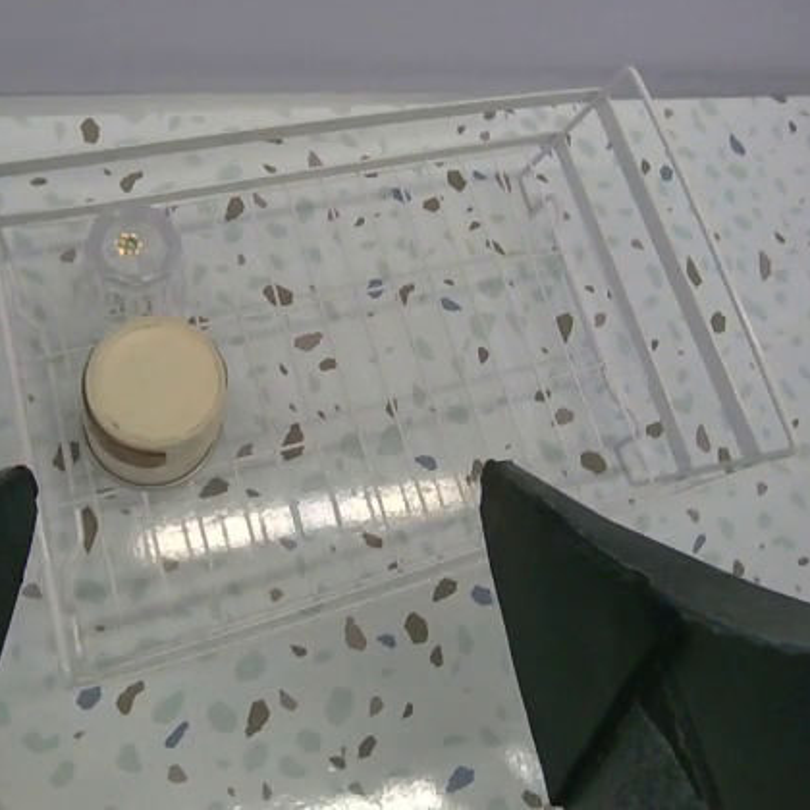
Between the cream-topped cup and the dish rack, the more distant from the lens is the dish rack.
